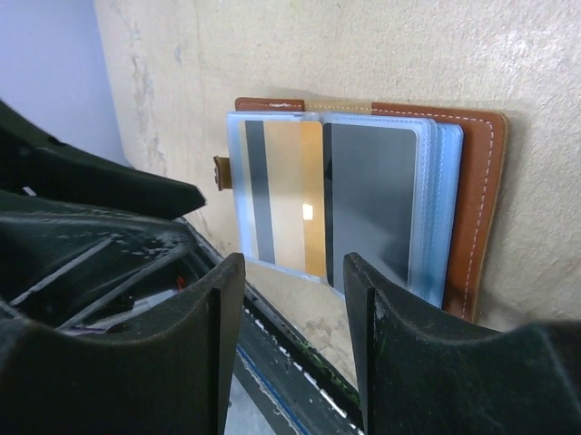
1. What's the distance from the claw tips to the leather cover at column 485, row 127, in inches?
3.3 in
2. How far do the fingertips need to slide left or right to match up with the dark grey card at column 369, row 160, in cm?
3.1 cm to the right
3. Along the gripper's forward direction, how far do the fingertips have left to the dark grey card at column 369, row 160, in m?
0.029 m
